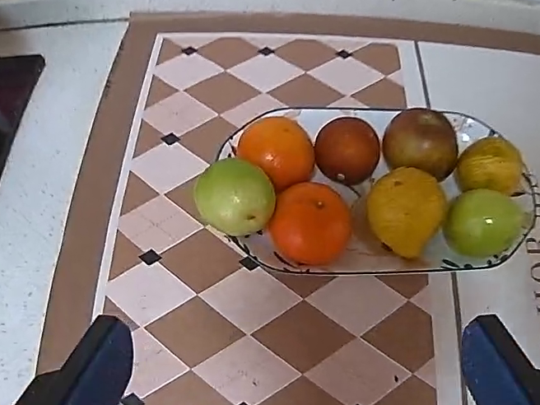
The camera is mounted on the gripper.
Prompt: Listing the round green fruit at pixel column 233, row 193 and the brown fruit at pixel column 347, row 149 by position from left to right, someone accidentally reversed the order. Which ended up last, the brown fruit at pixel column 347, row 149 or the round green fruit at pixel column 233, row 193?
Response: the round green fruit

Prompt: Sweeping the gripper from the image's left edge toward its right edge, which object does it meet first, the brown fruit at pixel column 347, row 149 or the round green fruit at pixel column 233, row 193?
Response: the round green fruit

